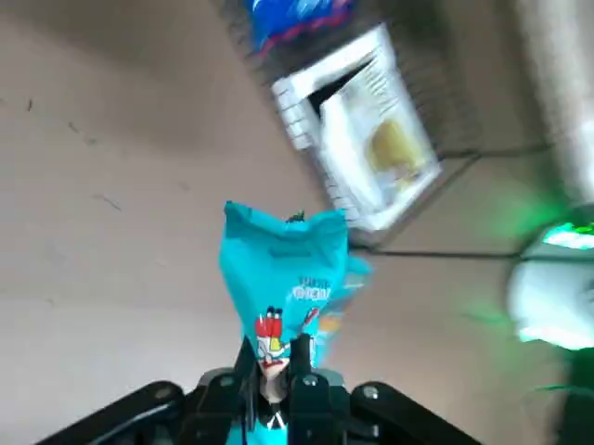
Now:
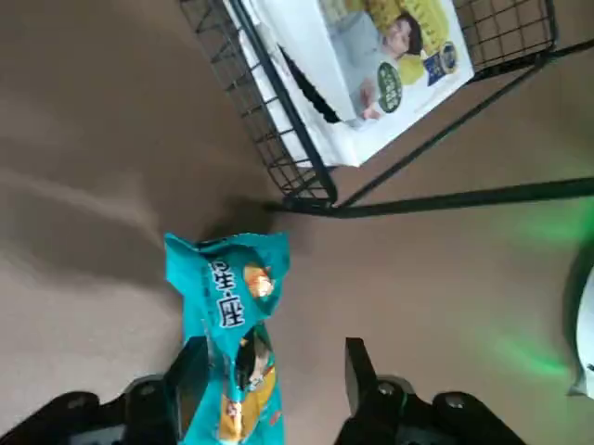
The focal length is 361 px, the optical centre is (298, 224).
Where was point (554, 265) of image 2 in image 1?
[498, 256]
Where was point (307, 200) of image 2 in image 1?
[355, 242]
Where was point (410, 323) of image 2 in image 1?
[406, 295]
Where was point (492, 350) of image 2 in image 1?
[456, 309]
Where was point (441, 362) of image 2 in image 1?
[424, 316]
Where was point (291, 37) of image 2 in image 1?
[353, 186]
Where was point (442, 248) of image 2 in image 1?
[423, 253]
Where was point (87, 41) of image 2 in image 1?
[261, 181]
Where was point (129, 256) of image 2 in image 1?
hidden
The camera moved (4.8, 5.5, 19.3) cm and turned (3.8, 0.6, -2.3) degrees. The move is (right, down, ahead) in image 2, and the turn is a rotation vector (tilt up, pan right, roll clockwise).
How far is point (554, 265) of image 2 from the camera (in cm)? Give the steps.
Same point in image 1: (498, 256)
Lens distortion: small
With the camera's turn undone = (498, 256) rotated by (-3.8, -0.6, 2.3) degrees = (493, 288)
Parallax in x = 493 - 554 = -61 px
Pixels from centre = 493 - 298 = 195 px
Depth = (focal length * move right - pixels from centre * move ahead) / parallax = (361 * 4.8 - 195 * 19.3) / (-61) = (1732.8 - 3763.5) / (-61) = -2030.7 / (-61) = 33.3 cm
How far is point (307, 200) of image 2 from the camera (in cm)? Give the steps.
Same point in image 1: (355, 242)
Lens distortion: small
With the camera's turn undone = (355, 242) rotated by (-3.8, -0.6, 2.3) degrees = (350, 268)
Parallax in y = 268 - 200 = 68 px
Pixels from centre = 268 - 224 = 44 px
Depth = (focal length * move down - pixels from centre * move ahead) / parallax = (361 * 5.5 - 44 * 19.3) / 68 = (1985.5 - 849.2) / 68 = 1136.3 / 68 = 16.7 cm
